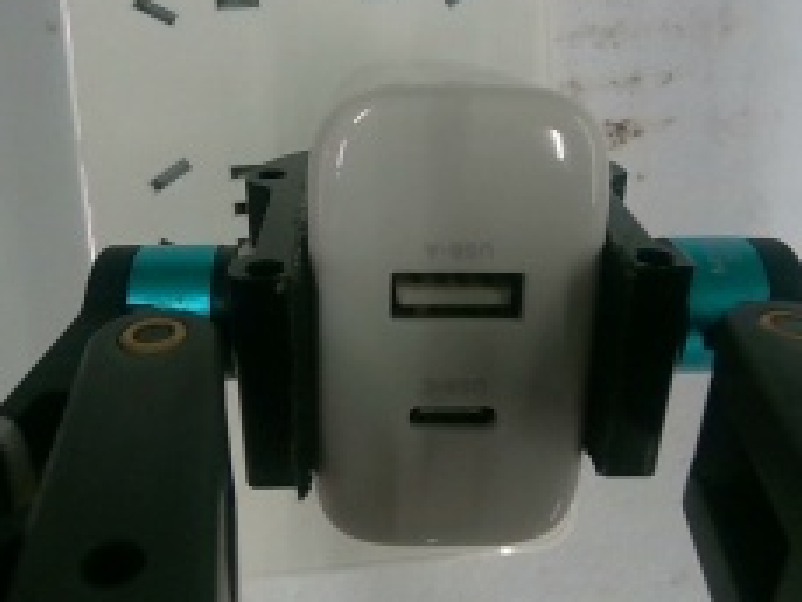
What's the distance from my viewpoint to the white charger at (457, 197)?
I'd say 8.8 centimeters.
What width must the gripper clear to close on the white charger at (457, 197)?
Close to 3.3 centimeters.
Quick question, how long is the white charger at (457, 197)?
Estimated 6.1 centimeters.
